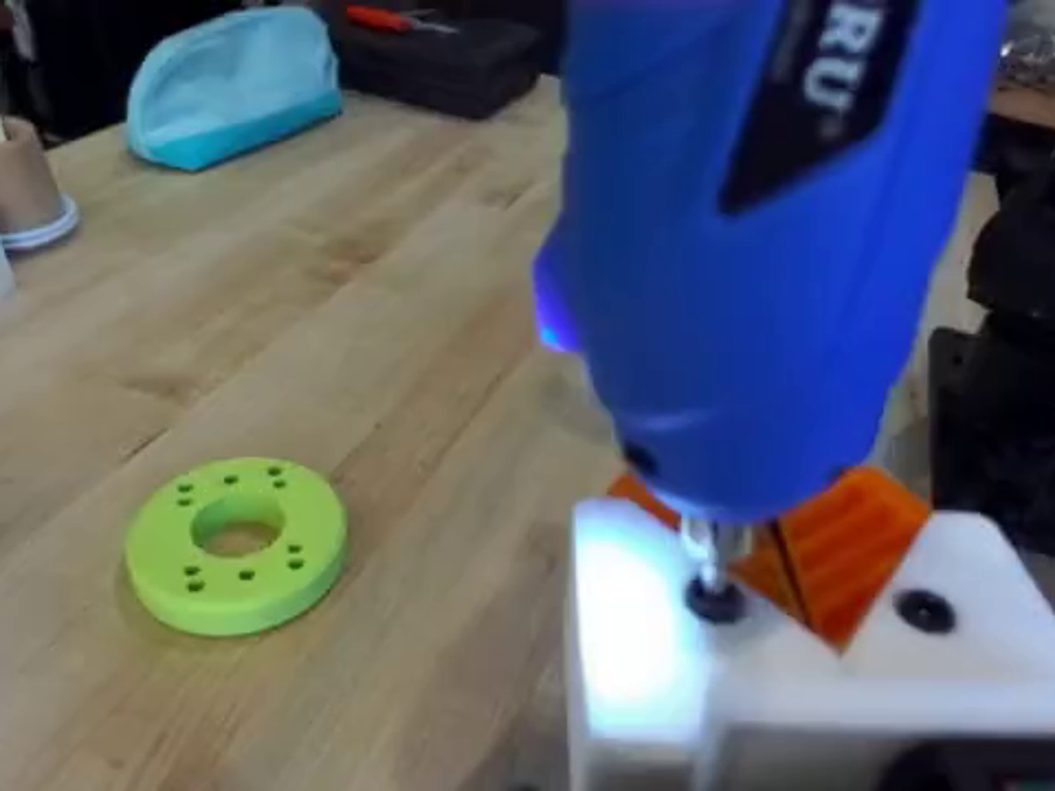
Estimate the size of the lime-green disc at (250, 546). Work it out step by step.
Actual size ≈ 8.6 cm
Opposite edges: (126, 546), (343, 546)
Size in the image = 343 - 126 = 217 px
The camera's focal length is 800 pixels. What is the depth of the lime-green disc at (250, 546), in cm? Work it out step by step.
Depth = focal length × actual size / size in the image = 800 × 8.6 / 217 = 31.7 cm
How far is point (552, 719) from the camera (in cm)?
30.5
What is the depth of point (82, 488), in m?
0.371
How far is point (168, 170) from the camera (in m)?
0.650
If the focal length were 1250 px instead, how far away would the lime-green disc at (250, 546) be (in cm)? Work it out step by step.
Depth = focal length × actual size / size in the image = 1250 × 8.6 / 217 = 49.5 cm
